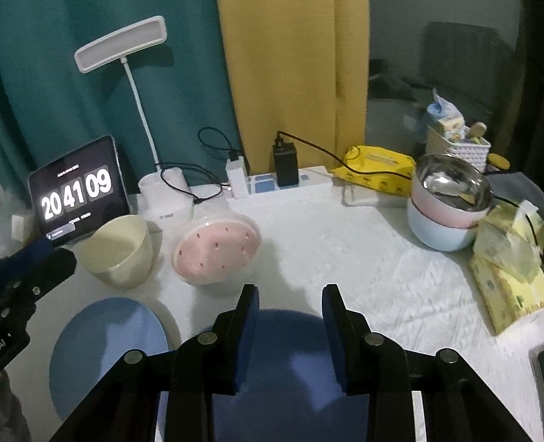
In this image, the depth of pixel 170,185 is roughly 41 cm.
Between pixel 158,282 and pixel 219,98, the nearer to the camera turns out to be pixel 158,282.
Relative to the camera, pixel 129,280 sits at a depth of 31 cm.
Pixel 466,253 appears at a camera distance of 28 cm.
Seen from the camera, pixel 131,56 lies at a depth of 30 cm.
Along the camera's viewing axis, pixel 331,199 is 43 cm out.
